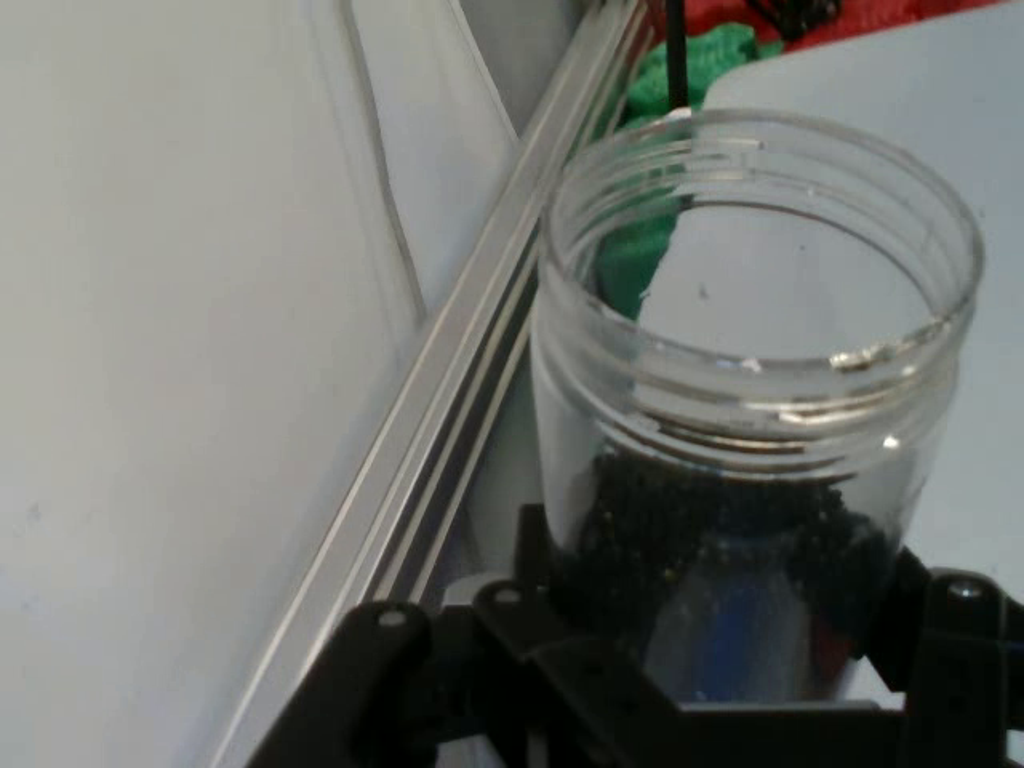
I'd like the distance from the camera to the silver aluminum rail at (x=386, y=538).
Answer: 56.8 cm.
